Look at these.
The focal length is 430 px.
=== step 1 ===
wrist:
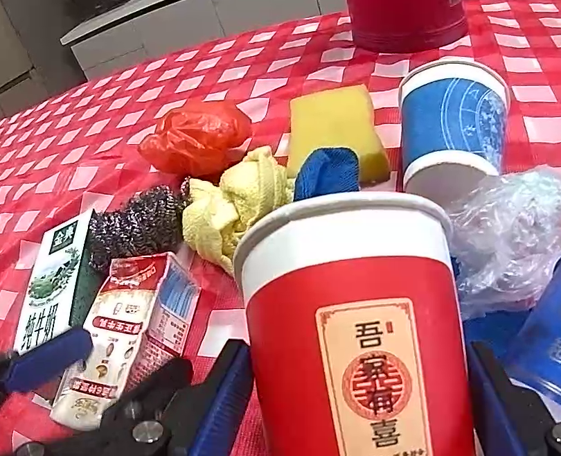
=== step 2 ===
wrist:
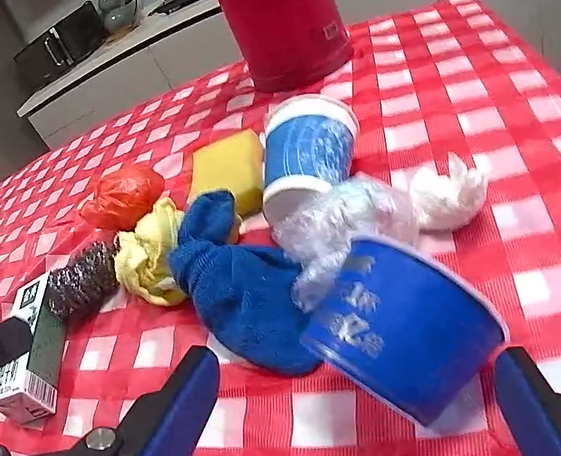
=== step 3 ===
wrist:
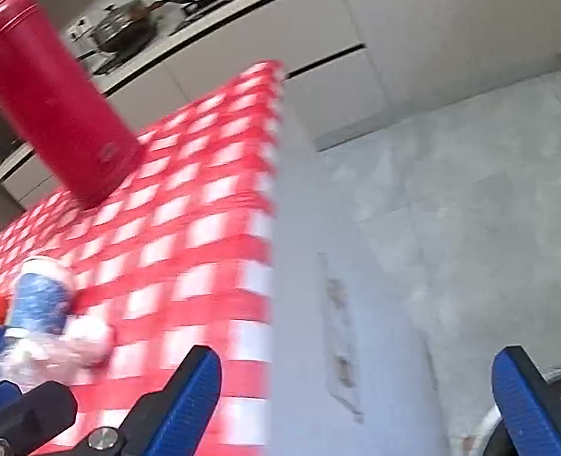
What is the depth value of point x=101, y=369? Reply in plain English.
The distance between the lens and point x=101, y=369 is 31.2 cm.
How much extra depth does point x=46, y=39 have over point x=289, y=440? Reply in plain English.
Relative to the camera, point x=46, y=39 is deeper than point x=289, y=440 by 18.1 cm.
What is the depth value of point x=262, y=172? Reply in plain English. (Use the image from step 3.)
The z-distance from the camera to point x=262, y=172 is 39.9 cm.
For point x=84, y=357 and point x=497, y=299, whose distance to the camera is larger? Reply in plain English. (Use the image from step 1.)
For point x=84, y=357 versus point x=497, y=299, the deeper object is point x=84, y=357.
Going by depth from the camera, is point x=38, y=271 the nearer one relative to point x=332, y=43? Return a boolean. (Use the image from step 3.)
True
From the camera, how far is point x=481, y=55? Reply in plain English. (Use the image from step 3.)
Seen from the camera, point x=481, y=55 lies at a depth of 156.5 cm.
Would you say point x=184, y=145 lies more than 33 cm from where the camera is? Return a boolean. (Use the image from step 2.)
True
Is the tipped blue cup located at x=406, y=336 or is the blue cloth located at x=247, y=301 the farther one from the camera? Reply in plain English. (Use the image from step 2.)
In terms of distance to the camera, between the tipped blue cup located at x=406, y=336 and the blue cloth located at x=247, y=301 the larger belongs to the blue cloth.
